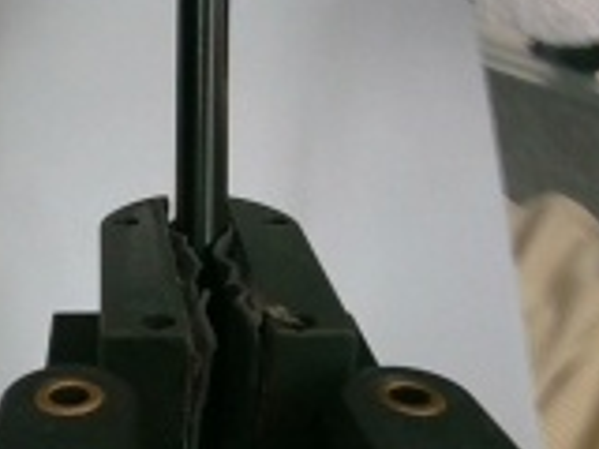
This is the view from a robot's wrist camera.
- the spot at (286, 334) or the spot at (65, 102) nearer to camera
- The spot at (286, 334).
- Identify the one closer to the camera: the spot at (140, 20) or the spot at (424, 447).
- The spot at (424, 447).
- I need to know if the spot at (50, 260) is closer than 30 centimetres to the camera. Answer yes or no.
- Yes.
